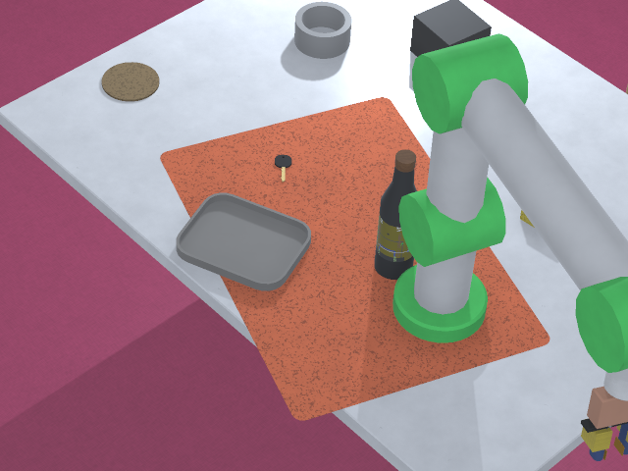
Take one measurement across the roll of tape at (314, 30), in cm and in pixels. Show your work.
Actual size ≈ 9.7 cm
Edge pixels: (294, 30), (350, 30)
Apparent size = 350 − 294 = 56 px
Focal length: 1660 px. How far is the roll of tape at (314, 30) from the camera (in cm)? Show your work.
Distance from the camera = focal length × actual size ÷ apparent size = 1660 × 9.7 ÷ 56 = 287.5 cm
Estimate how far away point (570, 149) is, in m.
2.754
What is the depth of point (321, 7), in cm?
291.6
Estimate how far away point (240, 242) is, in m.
2.569
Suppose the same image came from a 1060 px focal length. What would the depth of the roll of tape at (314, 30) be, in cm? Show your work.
Distance from the camera = focal length × actual size ÷ apparent size = 1060 × 9.7 ÷ 56 = 183.6 cm
